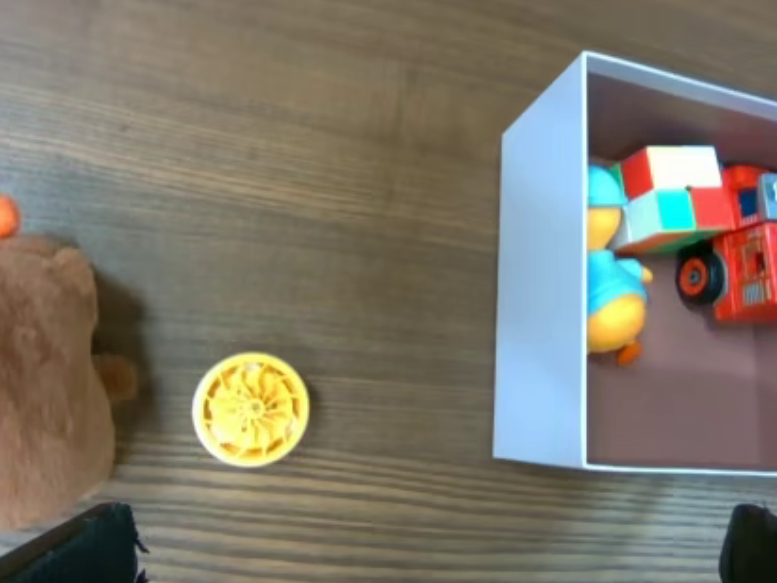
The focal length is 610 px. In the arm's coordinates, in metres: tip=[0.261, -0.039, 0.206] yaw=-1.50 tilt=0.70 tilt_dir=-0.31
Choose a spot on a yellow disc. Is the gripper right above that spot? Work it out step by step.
Yellow disc: at (249, 400)
Spot straight below the gripper: (295, 464)
Gap right in the picture ≈ -0.024 m
Gap up in the picture ≈ 0.029 m
Picture right, in the arm's axes = (cos(yaw), sin(yaw)) = (cos(-1.50), sin(-1.50)) = (0.071, -0.997)
Picture up, in the arm's axes = (-sin(yaw), cos(yaw)) = (0.997, 0.071)
Move = gap right · picture right + gap up · picture up = -0.024 · (0.071, -0.997) + 0.029 · (0.997, 0.071) = (0.027, 0.026) m
Goal = tip + move = (0.261, -0.039) + (0.027, 0.026) = (0.288, -0.013) m
Distance to move = √(0.027² + 0.026²) = 0.037 m
Lined up (within 0.02 m)? 0.037 ≥ 0.02, so no
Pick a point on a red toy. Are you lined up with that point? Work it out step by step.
Red toy: at (753, 272)
Spot straight below the gripper: (295, 464)
Gap right in the picture ≈ 0.240 m
Gap up in the picture ≈ 0.105 m
Picture right, in the arm's axes = (cos(yaw), sin(yaw)) = (cos(-1.50), sin(-1.50)) = (0.071, -0.997)
Picture up, in the arm's axes = (-sin(yaw), cos(yaw)) = (0.997, 0.071)
Move = gap right · picture right + gap up · picture up = 0.240 · (0.071, -0.997) + 0.105 · (0.997, 0.071) = (0.122, -0.232) m
Goal = tip + move = (0.261, -0.039) + (0.122, -0.232) = (0.383, -0.271) m
Distance to move = √(0.122² + (-0.232)²) = 0.262 m
Lined up (within 0.02 m)? 0.262 ≥ 0.02, so no
